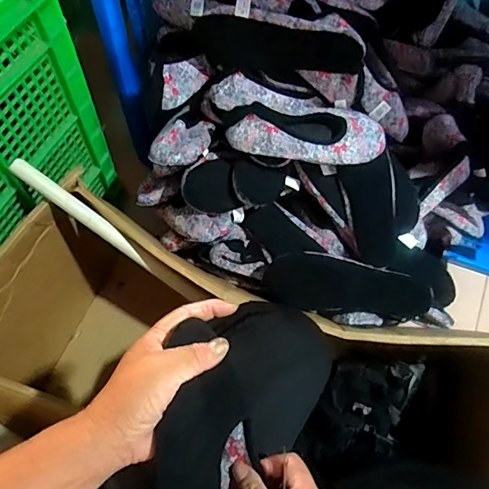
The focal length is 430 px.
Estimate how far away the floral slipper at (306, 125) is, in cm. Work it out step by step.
Edge pixels: (205, 95), (381, 154)
True span parallel to the image plane ~ 30.1 cm
Span in pixels = sqrt((381 - 205)**2 + (154 - 95)**2) = 186 px
Depth = focal length * true span / span in pixels = 430 * 30.1 / 186 = 69.6 cm
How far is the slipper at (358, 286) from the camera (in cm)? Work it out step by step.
Edge pixels: (264, 271), (429, 309)
True span parallel to the image plane ~ 27.5 cm
Span in pixels = sqrt((429 - 264)**2 + (309 - 271)**2) = 169 px
Depth = focal length * true span / span in pixels = 430 * 27.5 / 169 = 70.0 cm
